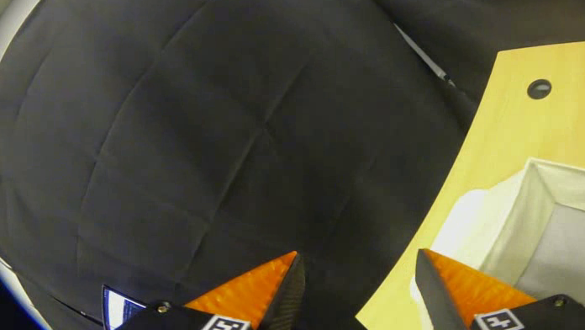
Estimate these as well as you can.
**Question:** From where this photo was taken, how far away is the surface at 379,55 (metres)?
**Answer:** 0.761

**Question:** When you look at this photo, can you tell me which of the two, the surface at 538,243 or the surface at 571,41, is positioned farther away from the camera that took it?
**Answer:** surface at 571,41

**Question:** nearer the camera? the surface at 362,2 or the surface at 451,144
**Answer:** surface at 362,2

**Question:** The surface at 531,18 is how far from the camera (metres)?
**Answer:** 0.365

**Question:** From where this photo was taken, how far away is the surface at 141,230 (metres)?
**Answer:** 0.672

